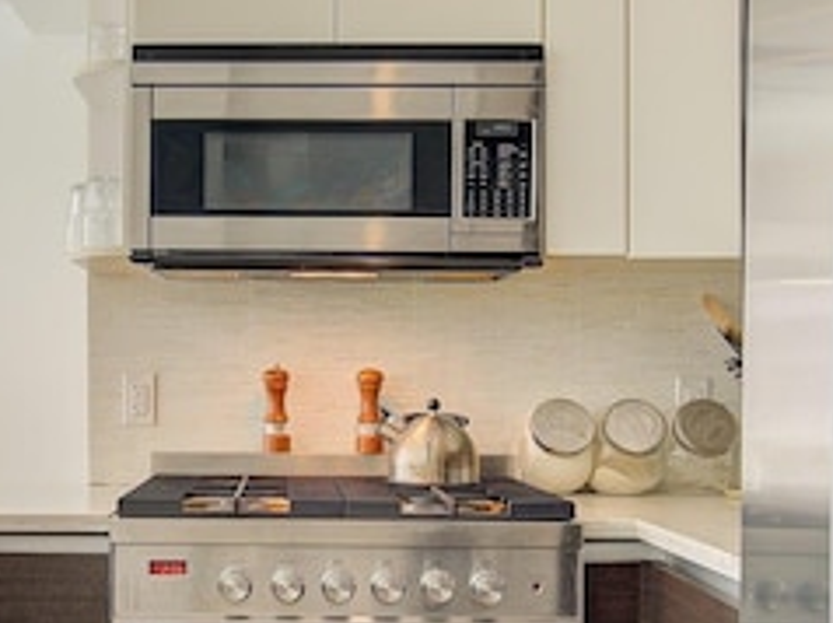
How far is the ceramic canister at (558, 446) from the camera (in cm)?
251.0
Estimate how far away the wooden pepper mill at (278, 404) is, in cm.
262.5
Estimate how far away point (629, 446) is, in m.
2.514
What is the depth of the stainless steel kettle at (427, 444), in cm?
237.7
